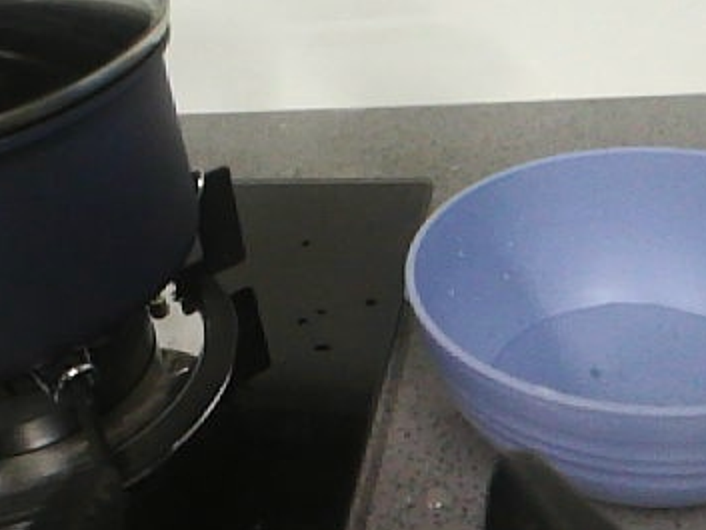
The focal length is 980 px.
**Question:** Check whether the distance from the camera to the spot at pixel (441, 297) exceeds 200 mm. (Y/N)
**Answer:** Y

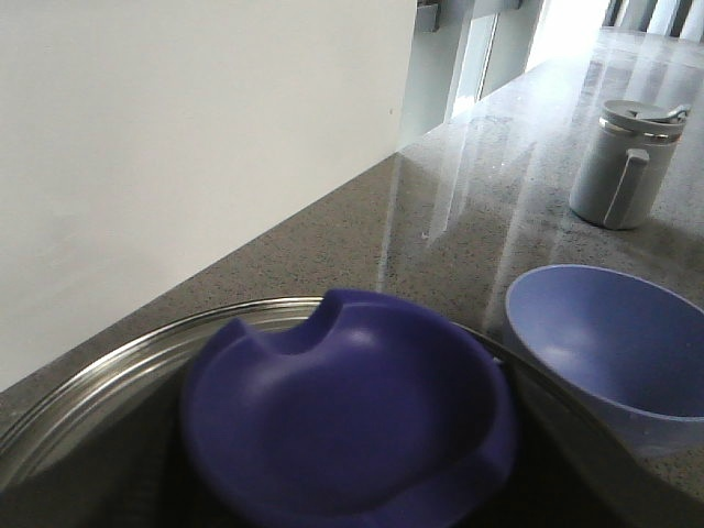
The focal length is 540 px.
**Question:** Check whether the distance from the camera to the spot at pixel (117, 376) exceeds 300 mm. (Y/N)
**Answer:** N

